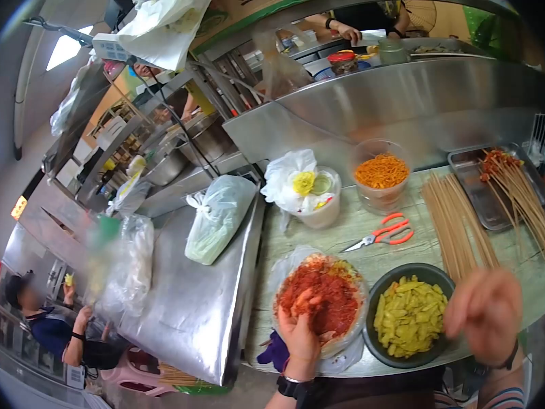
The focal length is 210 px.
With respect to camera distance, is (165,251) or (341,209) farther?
(165,251)

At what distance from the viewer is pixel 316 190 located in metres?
0.59

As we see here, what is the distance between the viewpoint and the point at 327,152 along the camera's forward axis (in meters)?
0.60

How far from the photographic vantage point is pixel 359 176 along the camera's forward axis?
0.51 metres

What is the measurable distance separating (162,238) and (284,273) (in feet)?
2.08

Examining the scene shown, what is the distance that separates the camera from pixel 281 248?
24.26 inches

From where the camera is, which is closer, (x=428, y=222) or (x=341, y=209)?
(x=428, y=222)

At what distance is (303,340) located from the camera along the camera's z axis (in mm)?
311

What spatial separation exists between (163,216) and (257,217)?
55.1 cm

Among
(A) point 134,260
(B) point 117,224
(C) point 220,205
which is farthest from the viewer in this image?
(B) point 117,224

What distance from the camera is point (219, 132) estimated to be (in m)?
0.62

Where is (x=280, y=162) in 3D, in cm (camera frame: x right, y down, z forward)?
(2.1, -10.9, 53.4)

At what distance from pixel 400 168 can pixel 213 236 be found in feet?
1.67

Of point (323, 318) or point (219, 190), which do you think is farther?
point (219, 190)

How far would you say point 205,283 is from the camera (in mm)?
506

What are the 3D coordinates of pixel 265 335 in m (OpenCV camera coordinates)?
(-0.018, 0.334, 0.462)

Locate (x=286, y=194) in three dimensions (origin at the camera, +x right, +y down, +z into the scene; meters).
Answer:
(0.037, -0.026, 0.537)

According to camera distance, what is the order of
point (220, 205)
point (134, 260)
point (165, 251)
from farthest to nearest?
1. point (165, 251)
2. point (134, 260)
3. point (220, 205)

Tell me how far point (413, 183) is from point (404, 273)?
320mm

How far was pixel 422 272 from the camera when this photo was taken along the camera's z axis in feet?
1.10

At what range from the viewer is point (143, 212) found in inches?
35.86

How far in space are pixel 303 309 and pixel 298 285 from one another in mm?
117

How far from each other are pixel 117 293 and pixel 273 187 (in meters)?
0.63
